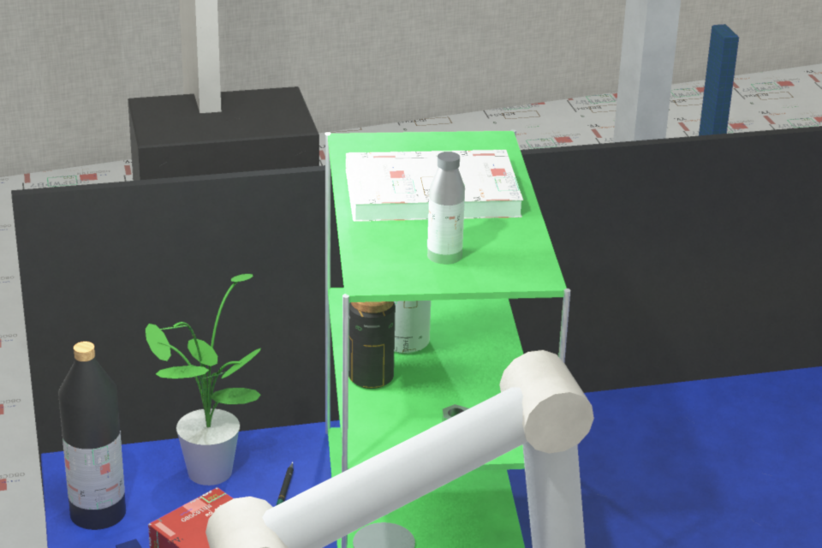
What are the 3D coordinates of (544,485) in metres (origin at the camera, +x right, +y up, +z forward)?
(0.169, -0.268, 2.131)

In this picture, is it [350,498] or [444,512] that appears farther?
[444,512]

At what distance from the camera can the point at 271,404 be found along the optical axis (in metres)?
3.222

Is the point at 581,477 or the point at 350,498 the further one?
the point at 581,477

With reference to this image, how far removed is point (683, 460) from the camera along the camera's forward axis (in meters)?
2.825

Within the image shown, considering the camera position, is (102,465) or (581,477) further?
(581,477)

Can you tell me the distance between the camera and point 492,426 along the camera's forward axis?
6.716 ft

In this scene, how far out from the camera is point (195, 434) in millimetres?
2698

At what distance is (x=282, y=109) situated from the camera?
381.6 cm

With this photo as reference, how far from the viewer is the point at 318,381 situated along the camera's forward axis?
3.221 metres

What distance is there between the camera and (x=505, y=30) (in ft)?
19.120

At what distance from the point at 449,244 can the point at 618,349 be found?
119.3cm

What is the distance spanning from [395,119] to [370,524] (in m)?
3.338

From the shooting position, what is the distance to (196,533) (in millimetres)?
2503

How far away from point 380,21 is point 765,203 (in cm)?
260.9

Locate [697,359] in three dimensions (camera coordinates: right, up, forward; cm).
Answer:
(58.2, -17.3, 340.5)

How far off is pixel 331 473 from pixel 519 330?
657 millimetres
